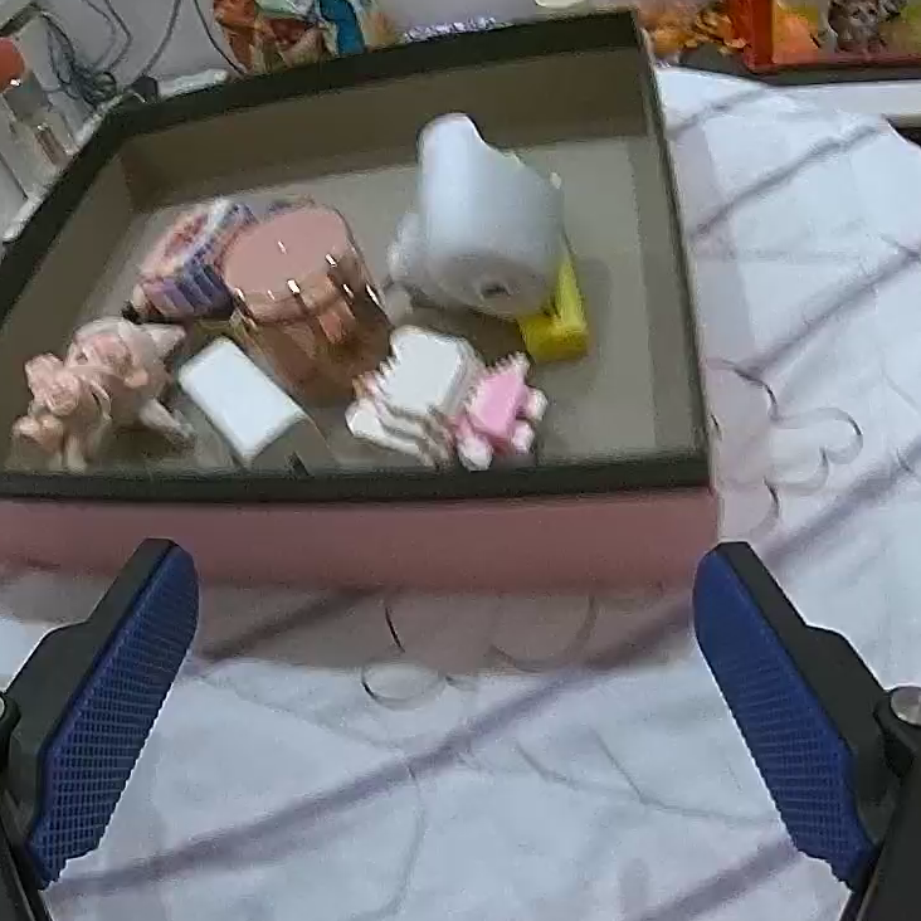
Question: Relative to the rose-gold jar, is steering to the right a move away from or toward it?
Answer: Away from

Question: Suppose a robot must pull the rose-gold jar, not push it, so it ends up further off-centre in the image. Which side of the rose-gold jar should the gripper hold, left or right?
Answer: Left

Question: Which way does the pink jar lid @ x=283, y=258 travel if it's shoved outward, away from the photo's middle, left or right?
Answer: Left

